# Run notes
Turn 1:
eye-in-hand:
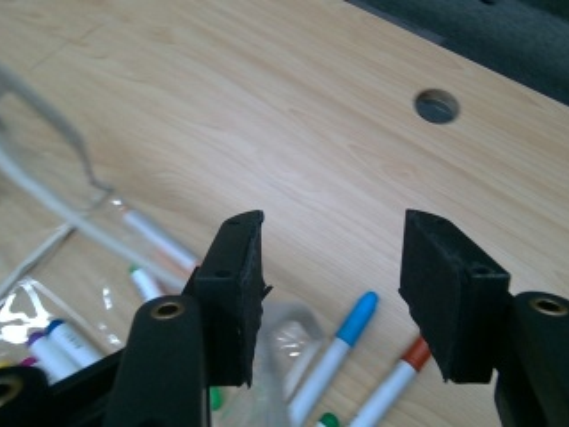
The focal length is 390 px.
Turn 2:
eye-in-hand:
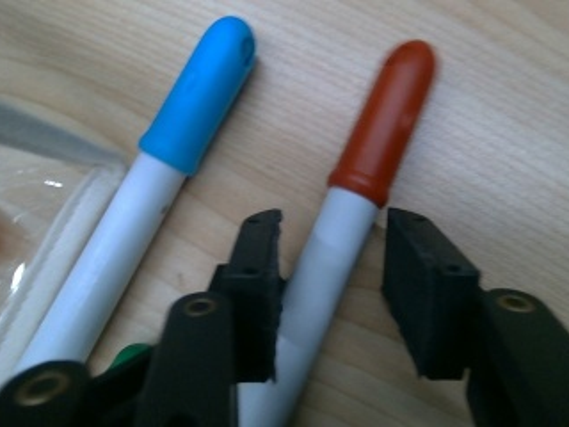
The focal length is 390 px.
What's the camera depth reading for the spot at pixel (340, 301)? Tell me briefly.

110 mm from the camera.

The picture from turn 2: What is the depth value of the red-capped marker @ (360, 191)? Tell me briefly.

It's 102 mm away.

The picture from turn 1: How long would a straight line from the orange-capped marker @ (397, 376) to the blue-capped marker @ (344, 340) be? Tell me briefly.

roughly 47 mm

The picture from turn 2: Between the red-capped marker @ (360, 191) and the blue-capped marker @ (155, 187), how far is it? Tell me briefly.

Roughly 55 mm in a straight line.

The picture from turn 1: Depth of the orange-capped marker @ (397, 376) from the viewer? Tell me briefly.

The camera is 285 mm from the orange-capped marker @ (397, 376).

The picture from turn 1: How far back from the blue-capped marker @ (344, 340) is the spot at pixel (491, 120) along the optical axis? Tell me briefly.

The spot at pixel (491, 120) sits 108 mm further back.

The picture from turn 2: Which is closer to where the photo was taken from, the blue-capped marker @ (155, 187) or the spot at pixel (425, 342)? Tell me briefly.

the spot at pixel (425, 342)

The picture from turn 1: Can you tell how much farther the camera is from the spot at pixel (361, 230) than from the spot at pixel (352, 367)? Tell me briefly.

51 mm, approximately.

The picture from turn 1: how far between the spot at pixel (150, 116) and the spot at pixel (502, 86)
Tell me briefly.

386 mm or so.

